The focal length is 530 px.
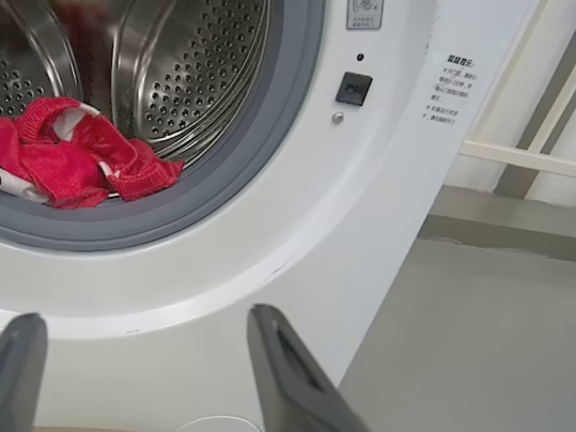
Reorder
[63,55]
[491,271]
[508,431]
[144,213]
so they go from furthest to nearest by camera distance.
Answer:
[491,271], [508,431], [63,55], [144,213]

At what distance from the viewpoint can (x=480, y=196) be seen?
154.0 cm

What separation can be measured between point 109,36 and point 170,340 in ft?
1.197

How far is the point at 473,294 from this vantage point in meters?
1.189

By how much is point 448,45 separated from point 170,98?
1.161 ft

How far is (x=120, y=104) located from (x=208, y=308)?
317mm

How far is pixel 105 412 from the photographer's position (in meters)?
0.455

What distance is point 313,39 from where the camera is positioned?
1.189 ft

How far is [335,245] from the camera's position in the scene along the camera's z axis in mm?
432

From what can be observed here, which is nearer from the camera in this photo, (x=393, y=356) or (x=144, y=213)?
(x=144, y=213)

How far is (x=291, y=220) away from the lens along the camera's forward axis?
16.73 inches

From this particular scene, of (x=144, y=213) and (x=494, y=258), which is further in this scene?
(x=494, y=258)

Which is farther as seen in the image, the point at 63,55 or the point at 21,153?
the point at 63,55

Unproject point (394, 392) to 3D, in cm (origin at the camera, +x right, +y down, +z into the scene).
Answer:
(15.3, 26.4, 82.0)

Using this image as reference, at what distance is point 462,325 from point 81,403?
79.9cm

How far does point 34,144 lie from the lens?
40.6 cm

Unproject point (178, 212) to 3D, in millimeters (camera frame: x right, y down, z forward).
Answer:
(-82, -2, 392)

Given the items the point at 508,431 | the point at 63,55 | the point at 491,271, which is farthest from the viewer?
the point at 491,271

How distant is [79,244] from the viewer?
0.381 meters

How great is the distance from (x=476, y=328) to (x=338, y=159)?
30.00 inches

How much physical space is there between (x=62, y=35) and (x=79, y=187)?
0.255m

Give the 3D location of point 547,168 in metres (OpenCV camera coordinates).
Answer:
(0.627, -0.115, 1.467)

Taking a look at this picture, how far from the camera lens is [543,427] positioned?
869mm
